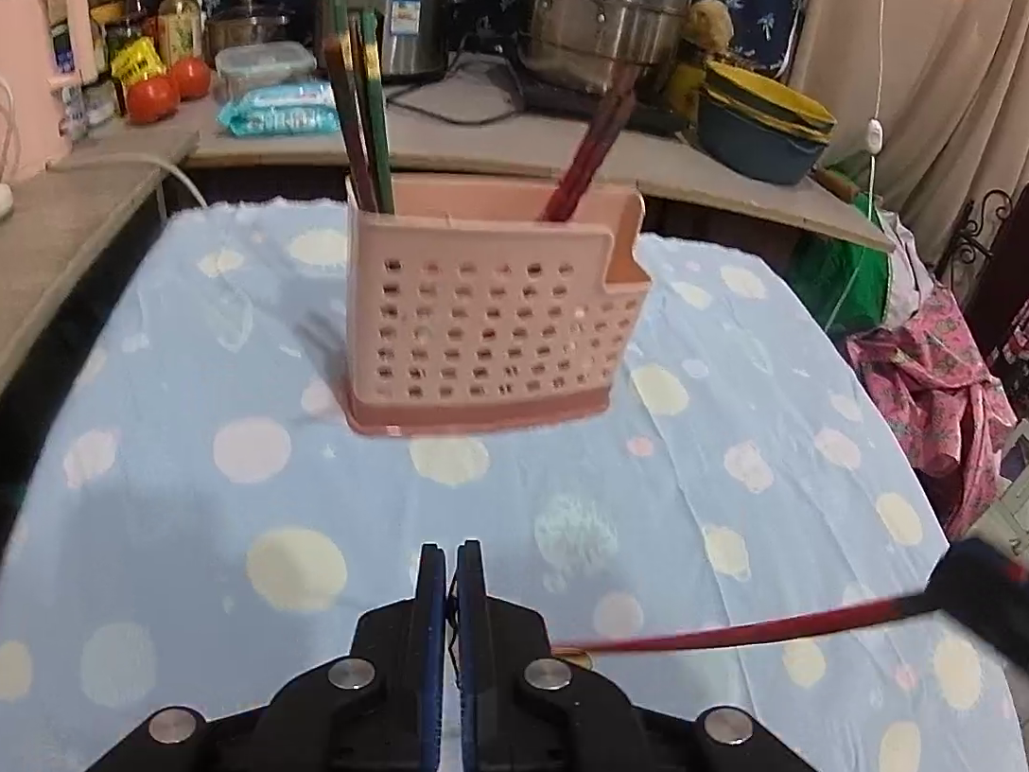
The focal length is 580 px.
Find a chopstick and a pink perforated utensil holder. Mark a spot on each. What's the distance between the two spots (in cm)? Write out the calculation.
Chopstick: at (619, 98), depth ≈ 30.7 cm
Pink perforated utensil holder: at (488, 316), depth ≈ 32.3 cm
Difference in the image plane ≈ 15.9 cm
Depth difference = 32.3 - 30.7 = 1.6 cm
Total distance = sqrt(difference in the image plane^2 + depth difference^2) = sqrt(15.9^2 + 1.6^2) = 16.0 cm
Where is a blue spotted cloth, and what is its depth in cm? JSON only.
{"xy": [204, 535], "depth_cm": 30.0}
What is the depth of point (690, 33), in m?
0.83
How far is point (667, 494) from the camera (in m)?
0.36
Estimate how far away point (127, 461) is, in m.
0.32
